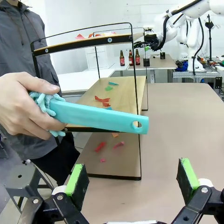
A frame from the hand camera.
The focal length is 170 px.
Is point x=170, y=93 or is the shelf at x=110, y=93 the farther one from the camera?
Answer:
point x=170, y=93
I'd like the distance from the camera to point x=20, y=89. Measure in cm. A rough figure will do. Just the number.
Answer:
21
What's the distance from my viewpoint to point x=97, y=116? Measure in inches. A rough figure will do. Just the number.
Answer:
9
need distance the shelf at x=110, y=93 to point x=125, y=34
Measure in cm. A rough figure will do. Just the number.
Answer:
28
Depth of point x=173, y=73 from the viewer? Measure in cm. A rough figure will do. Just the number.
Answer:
188
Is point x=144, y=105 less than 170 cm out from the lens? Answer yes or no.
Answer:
yes
